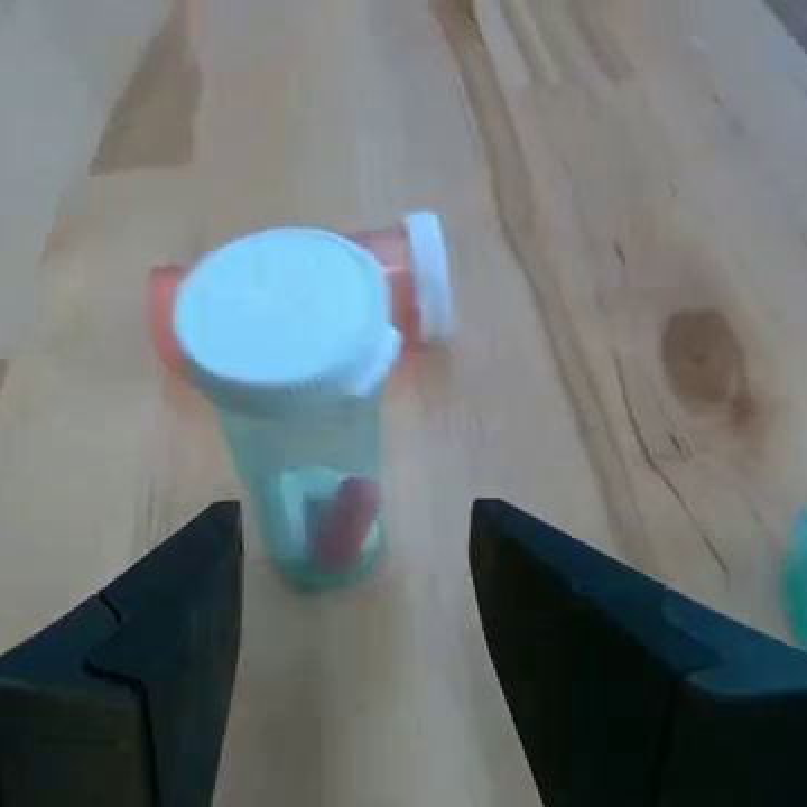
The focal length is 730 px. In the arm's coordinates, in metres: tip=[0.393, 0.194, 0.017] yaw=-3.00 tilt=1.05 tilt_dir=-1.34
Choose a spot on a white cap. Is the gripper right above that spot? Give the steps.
White cap: at (283, 310)
Spot straight below the gripper: (368, 529)
Error right in the picture ~ -0.007 m
Error up in the picture ~ 0.009 m
Picture right, in the arm's axes = (cos(yaw), sin(yaw)) = (cos(-3.00), sin(-3.00)) = (-0.990, -0.141)
Picture up, in the arm's axes = (-sin(yaw), cos(yaw)) = (0.141, -0.990)
Move = error right * picture right + error up * picture up = -0.007 * (-0.990, -0.141) + 0.009 * (0.141, -0.990) = (0.008, -0.008) m
New position = tip + move = (0.393, 0.194) + (0.008, -0.008) = (0.401, 0.186) m
Length of the move = sqrt(0.008**2 + (-0.008)**2) = 0.011 m
Lined up (within 0.02 m)? 0.011 < 0.02, so yes
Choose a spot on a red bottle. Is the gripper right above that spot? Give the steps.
Red bottle: at (404, 281)
Spot straight below the gripper: (368, 529)
Error right in the picture ~ 0.010 m
Error up in the picture ~ 0.057 m
Picture right, in the arm's axes = (cos(yaw), sin(yaw)) = (cos(-3.00), sin(-3.00)) = (-0.990, -0.141)
Picture up, in the arm's axes = (-sin(yaw), cos(yaw)) = (0.141, -0.990)
Move = error right * picture right + error up * picture up = 0.010 * (-0.990, -0.141) + 0.057 * (0.141, -0.990) = (-0.002, -0.058) m
New position = tip + move = (0.393, 0.194) + (-0.002, -0.058) = (0.391, 0.136) m
Length of the move = sqrt((-0.002)**2 + (-0.058)**2) = 0.058 m
Lined up (within 0.02 m)? 0.058 >= 0.02, so no
